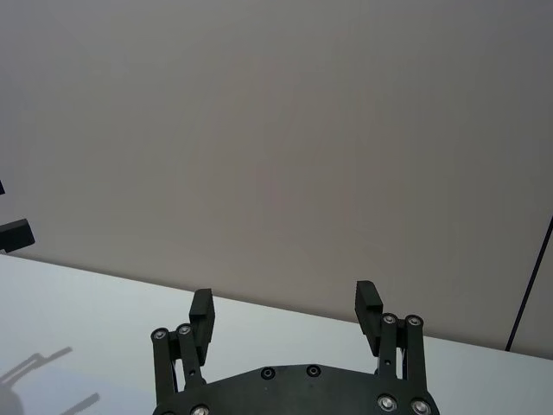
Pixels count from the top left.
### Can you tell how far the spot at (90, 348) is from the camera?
397 mm.

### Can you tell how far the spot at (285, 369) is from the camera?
100 mm.

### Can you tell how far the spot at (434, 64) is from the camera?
324 mm.

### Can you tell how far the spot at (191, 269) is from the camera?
491 mm.

